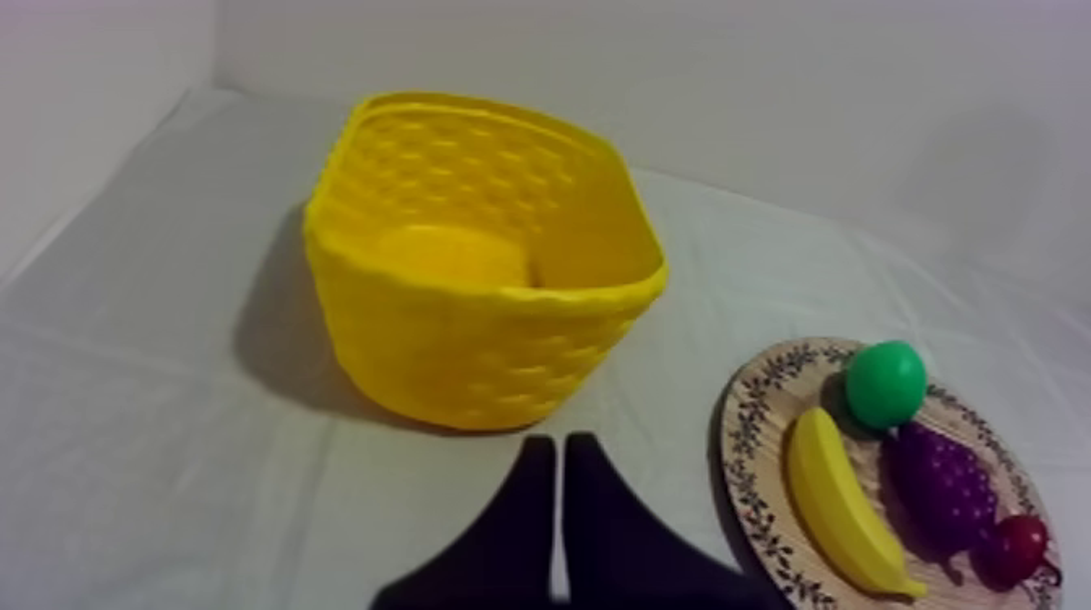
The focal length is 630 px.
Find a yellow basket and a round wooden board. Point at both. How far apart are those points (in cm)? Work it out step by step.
Yellow basket: at (482, 305), depth ≈ 27.7 cm
Round wooden board: at (789, 380), depth ≈ 45.5 cm
Offset across the image ≈ 22.2 cm
Depth offset = 45.5 - 27.7 = 17.8 cm
Total distance = √(offset across the image² + depth offset²) = √(22.2² + 17.8²) = 28.5 cm
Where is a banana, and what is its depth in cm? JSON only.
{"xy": [858, 542], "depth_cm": 31.6}
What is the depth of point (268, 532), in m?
0.27
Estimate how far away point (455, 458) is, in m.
0.34
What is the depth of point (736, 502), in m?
0.35
